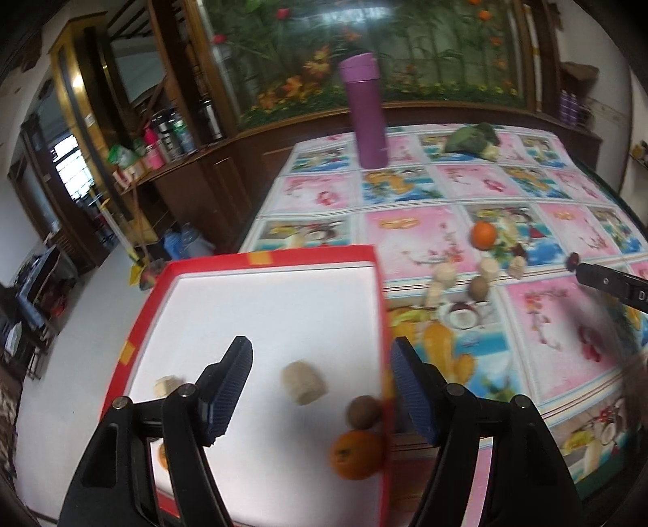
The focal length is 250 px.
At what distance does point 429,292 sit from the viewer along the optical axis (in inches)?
8.04

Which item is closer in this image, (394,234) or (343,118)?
(394,234)

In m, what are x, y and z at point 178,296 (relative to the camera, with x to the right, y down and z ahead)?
(-0.181, 0.028, 0.279)

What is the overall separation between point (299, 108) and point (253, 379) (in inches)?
53.47

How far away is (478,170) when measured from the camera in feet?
1.22

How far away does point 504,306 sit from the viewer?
0.19 metres

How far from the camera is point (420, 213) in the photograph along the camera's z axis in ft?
1.03

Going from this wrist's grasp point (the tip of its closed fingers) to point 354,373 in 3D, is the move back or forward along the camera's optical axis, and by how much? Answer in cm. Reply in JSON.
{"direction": "forward", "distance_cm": 5.4}

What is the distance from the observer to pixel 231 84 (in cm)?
105.2

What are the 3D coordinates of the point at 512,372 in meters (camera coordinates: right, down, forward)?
(0.156, 0.080, 0.148)

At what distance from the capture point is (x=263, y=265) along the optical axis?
0.28 metres

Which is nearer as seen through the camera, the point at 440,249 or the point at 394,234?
the point at 440,249

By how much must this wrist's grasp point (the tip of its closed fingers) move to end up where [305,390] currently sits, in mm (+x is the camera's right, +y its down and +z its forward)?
(-11, 46, 30)

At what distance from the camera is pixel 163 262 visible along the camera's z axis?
5.897 ft

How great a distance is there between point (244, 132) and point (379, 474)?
1.53 metres

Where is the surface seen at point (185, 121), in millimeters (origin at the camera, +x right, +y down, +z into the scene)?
(-820, -925, 1138)

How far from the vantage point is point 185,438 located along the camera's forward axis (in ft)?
0.17

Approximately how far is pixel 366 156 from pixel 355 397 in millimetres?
410

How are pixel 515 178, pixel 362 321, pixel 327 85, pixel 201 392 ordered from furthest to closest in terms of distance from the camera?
pixel 327 85, pixel 515 178, pixel 362 321, pixel 201 392

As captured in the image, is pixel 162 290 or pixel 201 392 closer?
pixel 201 392

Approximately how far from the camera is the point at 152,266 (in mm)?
1701

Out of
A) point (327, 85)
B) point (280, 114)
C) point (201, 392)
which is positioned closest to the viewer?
point (201, 392)

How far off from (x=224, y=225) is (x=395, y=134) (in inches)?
50.92

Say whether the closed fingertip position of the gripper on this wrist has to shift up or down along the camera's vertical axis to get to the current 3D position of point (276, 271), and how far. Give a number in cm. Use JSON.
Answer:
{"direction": "up", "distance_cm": 3.8}

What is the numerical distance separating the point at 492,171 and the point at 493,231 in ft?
0.79

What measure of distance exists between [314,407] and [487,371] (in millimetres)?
141

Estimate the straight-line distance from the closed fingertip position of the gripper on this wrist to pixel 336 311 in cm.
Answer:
10.0
